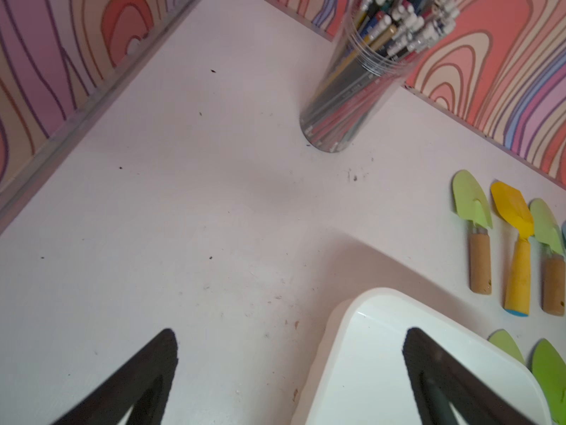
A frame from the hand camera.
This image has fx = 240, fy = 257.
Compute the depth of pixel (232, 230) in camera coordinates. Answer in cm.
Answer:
Roughly 27.9 centimetres.
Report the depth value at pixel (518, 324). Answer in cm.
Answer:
Roughly 33.6 centimetres.
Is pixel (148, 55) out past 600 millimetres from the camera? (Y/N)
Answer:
N.
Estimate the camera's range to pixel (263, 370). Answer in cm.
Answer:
Roughly 24.6 centimetres.
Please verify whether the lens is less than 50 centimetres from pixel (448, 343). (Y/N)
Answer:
Y.
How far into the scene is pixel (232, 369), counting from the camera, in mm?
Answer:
Roughly 241 millimetres.
